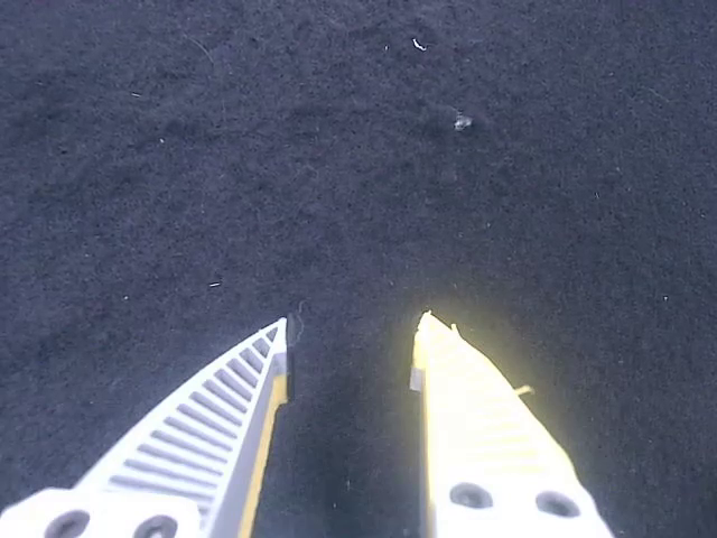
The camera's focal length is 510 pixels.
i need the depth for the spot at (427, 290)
7.3 inches
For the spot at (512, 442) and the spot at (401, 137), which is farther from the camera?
The spot at (401, 137)
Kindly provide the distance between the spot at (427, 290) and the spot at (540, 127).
3.9 inches
